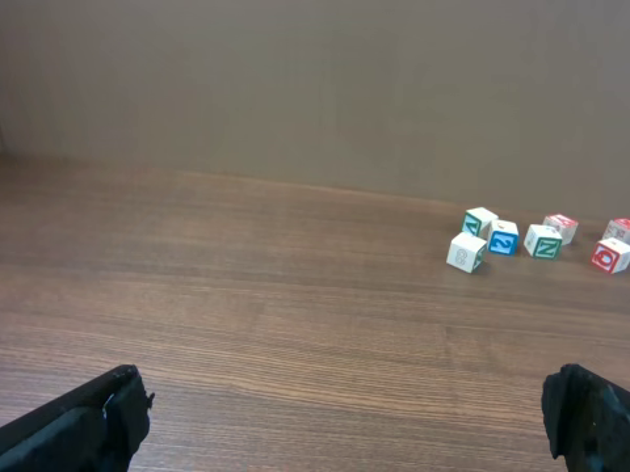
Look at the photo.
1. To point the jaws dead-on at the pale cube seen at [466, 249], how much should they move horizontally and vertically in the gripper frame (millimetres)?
121 mm right, 142 mm down.
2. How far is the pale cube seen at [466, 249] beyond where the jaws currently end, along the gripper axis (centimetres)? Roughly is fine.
34 cm.
